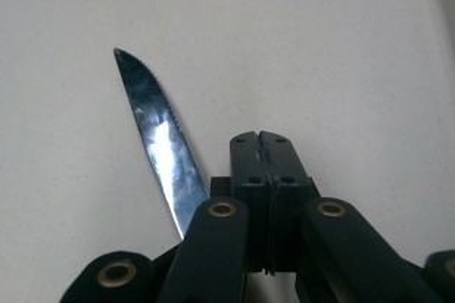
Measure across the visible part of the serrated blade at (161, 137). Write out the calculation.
Physical size ≈ 1.5 cm
Opposite edges: (142, 145), (179, 130)
Size in the image = √((179 - 142)² + (145 - 130)²) = 40 px
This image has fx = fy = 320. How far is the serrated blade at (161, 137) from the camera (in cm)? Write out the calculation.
Distance = focal length × physical size / size in the image = 320 × 1.5 / 40 = 12.0 cm
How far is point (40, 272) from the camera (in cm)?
10.9
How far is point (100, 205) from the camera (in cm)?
11.4
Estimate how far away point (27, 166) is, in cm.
12.4
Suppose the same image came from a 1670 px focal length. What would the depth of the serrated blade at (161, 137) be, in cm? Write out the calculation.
Distance = focal length × physical size / size in the image = 1670 × 1.5 / 40 = 62.6 cm
